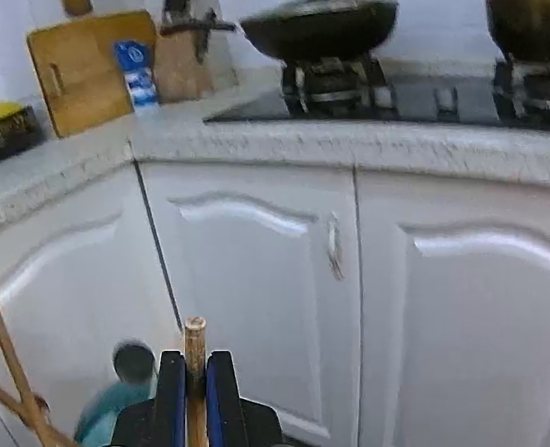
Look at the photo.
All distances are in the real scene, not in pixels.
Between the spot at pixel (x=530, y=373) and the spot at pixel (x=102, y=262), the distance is 785mm.
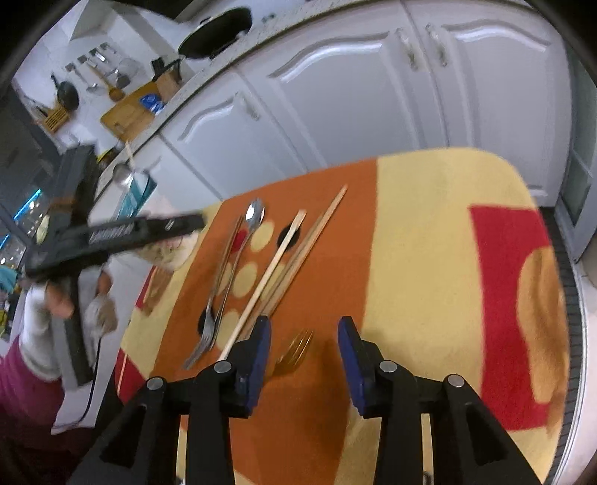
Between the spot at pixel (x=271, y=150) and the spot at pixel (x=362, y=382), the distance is 731mm.
